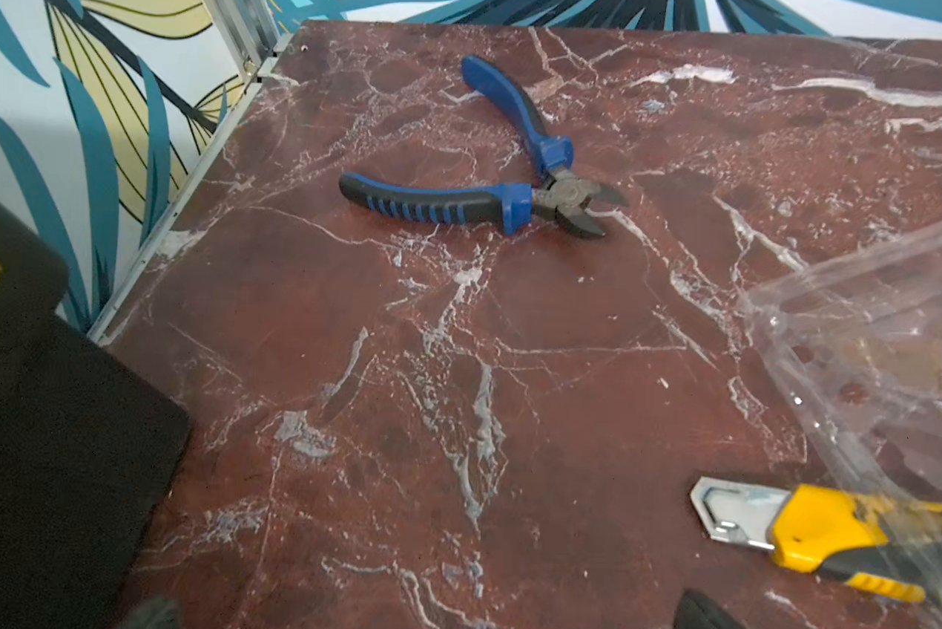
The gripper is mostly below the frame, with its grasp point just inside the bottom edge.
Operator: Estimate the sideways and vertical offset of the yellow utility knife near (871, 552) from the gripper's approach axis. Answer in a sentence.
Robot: It's 5.7 inches right and 1.7 inches down in the gripper's frame.
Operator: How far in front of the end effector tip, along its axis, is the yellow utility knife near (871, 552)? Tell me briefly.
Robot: Roughly 2.0 inches ahead of the tips.
